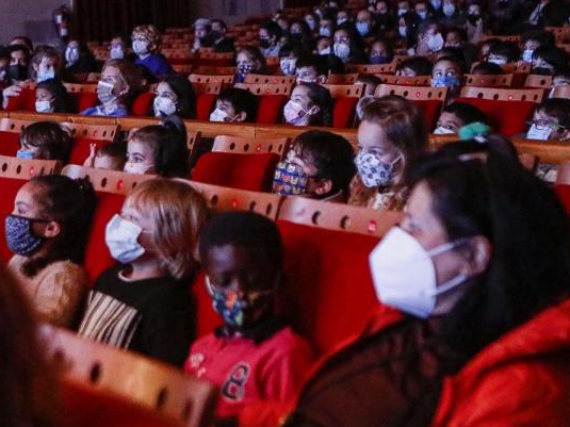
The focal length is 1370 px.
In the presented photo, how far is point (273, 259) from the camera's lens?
2430mm

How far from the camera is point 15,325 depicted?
135 cm

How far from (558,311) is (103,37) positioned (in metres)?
15.9

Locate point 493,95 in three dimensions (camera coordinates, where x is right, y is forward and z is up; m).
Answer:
(0.88, 5.86, 0.50)

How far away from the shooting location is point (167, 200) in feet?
8.92

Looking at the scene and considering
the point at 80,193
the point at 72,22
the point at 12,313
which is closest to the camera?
the point at 12,313

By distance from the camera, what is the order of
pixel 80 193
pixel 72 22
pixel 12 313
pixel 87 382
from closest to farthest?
1. pixel 12 313
2. pixel 87 382
3. pixel 80 193
4. pixel 72 22

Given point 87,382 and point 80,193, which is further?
point 80,193

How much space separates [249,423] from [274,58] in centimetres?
808

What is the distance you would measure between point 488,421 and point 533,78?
16.1 ft

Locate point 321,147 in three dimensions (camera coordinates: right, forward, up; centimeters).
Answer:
(10, 373, 18)

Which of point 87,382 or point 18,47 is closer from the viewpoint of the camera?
point 87,382

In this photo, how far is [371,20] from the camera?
45.8 feet

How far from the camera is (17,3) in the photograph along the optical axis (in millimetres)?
16093

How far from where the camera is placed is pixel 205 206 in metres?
2.75

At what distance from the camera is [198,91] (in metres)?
7.74

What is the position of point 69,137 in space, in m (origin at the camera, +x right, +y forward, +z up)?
(-0.76, 4.79, 0.27)

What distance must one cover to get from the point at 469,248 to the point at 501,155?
134mm

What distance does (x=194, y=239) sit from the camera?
2.74m

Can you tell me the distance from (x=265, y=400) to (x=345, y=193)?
1.49m

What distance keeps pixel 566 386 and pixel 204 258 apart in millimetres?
832

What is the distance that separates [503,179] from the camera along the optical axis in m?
1.86

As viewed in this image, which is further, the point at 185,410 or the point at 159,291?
the point at 159,291
